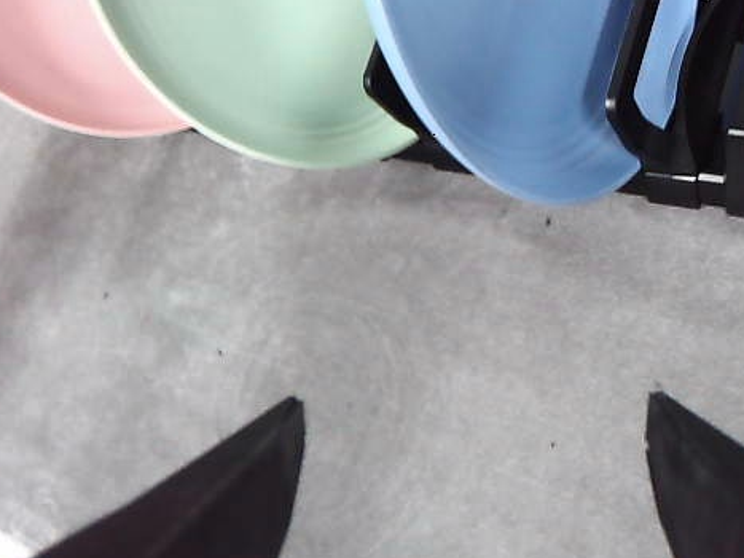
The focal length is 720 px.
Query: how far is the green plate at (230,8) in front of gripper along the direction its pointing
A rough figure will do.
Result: 26 centimetres
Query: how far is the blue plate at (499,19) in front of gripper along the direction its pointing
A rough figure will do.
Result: 19 centimetres
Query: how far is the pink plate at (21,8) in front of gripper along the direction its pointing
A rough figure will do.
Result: 33 centimetres
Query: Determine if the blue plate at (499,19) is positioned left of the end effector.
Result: no
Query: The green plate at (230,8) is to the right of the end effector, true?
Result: no
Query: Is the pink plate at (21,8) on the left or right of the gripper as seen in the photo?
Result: left
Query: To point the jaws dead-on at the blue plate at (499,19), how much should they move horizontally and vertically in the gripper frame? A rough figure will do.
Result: right 1 centimetre, then up 5 centimetres
